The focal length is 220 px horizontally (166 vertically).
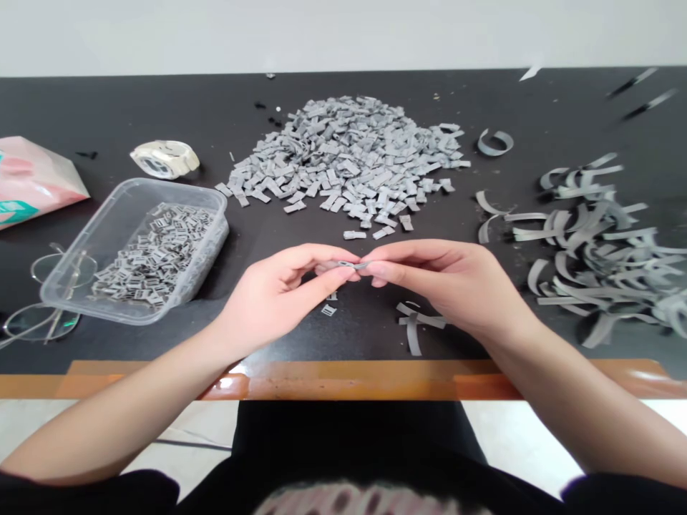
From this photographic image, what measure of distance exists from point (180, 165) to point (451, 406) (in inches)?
22.56

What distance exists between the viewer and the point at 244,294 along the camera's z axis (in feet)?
0.474

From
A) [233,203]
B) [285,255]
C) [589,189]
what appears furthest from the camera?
[589,189]

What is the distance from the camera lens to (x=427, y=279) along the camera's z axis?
155 millimetres

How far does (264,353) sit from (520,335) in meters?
0.213

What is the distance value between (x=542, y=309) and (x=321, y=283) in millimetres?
258

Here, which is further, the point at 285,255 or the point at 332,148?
the point at 332,148

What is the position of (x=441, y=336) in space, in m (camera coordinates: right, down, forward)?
(0.101, 0.110, 0.245)

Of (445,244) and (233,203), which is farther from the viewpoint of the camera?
(233,203)

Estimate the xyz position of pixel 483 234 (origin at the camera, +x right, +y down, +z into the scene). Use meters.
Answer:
(0.161, -0.036, 0.278)

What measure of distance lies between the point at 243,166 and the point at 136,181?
127 millimetres

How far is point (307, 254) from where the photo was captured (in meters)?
0.157

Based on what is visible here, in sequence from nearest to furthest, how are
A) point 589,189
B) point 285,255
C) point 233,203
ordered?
point 285,255 → point 233,203 → point 589,189

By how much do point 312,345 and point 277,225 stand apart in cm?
18.3

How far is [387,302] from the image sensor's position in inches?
9.77

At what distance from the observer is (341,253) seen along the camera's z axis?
16.7cm

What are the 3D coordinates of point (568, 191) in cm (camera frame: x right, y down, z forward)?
(27.4, -10.8, 30.2)

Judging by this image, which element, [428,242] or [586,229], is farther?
[586,229]

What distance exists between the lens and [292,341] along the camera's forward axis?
0.743ft

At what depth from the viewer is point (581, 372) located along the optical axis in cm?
16.4

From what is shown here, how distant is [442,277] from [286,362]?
185mm

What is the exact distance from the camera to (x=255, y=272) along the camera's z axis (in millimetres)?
146

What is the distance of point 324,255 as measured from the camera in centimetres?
16.2
